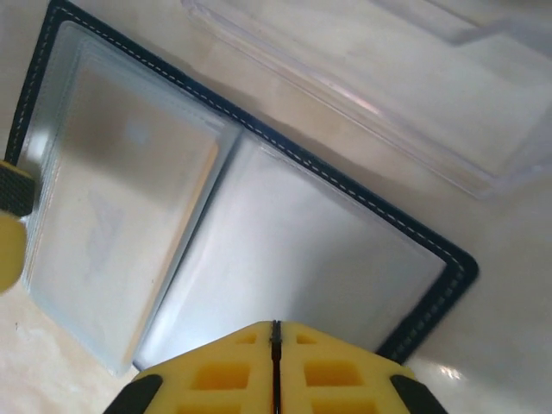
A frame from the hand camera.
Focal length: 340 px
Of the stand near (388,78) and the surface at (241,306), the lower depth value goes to the stand near (388,78).
